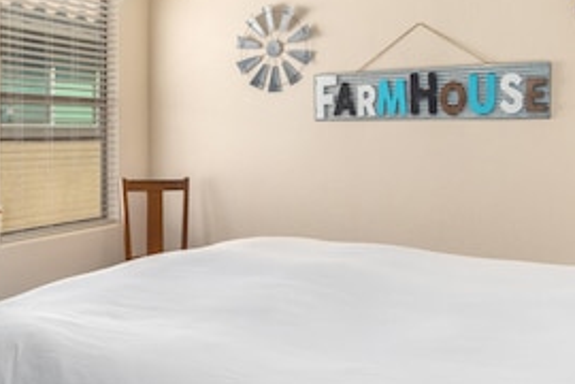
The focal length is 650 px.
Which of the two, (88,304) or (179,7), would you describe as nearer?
(88,304)

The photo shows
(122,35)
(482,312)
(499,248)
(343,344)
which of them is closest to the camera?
(343,344)

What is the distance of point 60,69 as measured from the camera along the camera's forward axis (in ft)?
12.6

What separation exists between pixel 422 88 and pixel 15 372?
2.79m

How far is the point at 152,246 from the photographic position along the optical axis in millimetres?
4053

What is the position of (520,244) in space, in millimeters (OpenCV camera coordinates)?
(1171, 251, 3465)

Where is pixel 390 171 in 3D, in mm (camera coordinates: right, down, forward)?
(569, -126, 3733)

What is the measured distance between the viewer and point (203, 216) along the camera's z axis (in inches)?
171

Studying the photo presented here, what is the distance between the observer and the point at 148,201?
13.7 feet

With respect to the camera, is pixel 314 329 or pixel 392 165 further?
pixel 392 165

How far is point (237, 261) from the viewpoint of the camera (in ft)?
7.15

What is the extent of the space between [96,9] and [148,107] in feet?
2.54

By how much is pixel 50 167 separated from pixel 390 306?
8.91ft

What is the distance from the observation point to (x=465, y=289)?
1.93 metres

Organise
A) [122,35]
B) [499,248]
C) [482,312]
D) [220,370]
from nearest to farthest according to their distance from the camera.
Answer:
[220,370]
[482,312]
[499,248]
[122,35]

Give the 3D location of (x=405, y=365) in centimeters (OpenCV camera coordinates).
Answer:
(22, 33, 131)

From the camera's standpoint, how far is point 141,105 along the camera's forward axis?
174 inches

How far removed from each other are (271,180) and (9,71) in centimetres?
169

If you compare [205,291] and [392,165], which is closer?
[205,291]

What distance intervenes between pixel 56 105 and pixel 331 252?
2.27 m

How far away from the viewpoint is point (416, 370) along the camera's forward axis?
128 centimetres

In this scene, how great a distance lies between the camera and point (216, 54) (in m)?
4.19

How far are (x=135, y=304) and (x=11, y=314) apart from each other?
0.31 meters
